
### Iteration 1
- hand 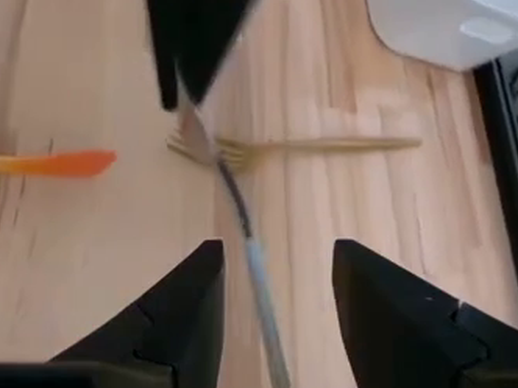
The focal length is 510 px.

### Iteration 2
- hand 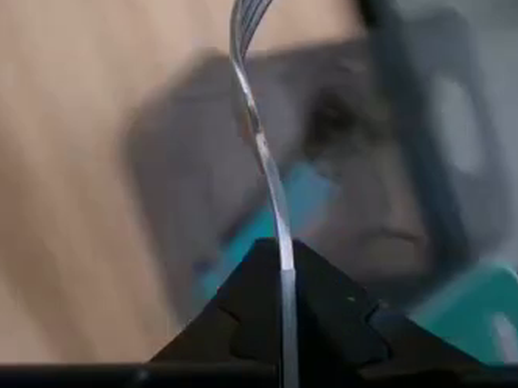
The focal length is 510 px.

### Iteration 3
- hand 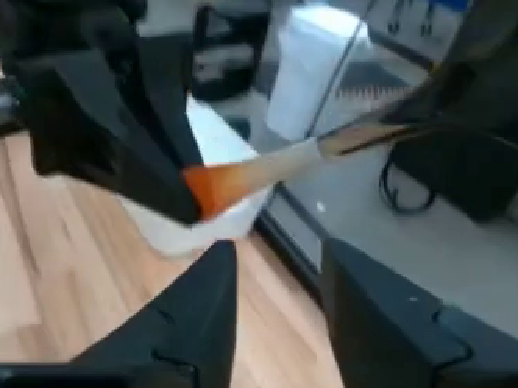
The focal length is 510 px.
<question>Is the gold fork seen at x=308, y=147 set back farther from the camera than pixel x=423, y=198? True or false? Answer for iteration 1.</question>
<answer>False</answer>
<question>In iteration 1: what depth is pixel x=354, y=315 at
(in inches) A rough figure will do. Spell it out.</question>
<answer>Four inches</answer>

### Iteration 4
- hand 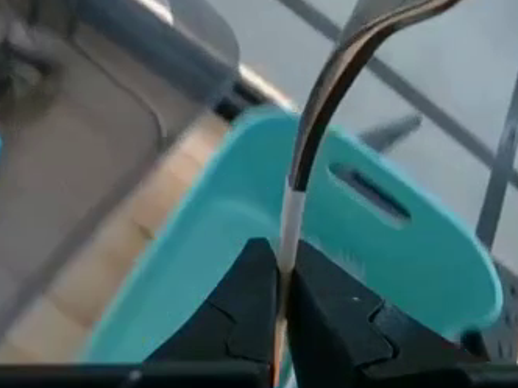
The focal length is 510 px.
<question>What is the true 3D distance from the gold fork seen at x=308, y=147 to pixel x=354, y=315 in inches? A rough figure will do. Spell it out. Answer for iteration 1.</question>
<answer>Ten inches</answer>
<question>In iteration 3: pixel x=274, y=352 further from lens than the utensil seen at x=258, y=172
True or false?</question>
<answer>True</answer>
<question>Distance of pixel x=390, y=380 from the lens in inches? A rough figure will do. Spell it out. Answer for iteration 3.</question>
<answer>Three inches</answer>
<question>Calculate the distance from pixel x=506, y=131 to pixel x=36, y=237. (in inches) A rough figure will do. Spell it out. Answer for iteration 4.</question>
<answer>Seventy inches</answer>
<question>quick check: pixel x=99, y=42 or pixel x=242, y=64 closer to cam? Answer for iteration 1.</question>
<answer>Pixel x=99, y=42</answer>
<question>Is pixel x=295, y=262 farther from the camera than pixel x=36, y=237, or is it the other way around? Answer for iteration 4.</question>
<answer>Pixel x=36, y=237</answer>
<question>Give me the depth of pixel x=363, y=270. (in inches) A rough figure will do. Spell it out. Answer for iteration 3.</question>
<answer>Four inches</answer>
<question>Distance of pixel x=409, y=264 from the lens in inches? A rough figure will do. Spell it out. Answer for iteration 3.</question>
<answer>Eighty inches</answer>
